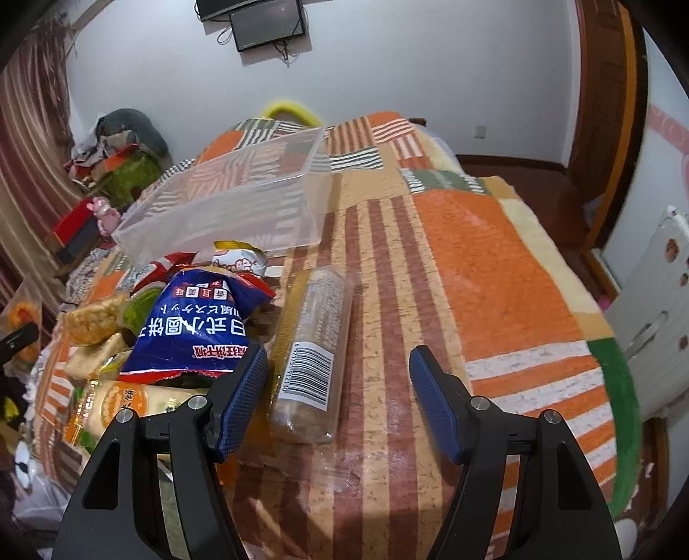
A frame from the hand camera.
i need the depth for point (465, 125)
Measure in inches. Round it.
53 inches.
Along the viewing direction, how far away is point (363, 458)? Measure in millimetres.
102 millimetres.
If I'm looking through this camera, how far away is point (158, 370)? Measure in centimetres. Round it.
11 centimetres.
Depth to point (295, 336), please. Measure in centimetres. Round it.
13 centimetres.
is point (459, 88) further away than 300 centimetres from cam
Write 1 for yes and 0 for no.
0
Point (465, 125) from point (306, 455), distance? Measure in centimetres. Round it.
188 centimetres.
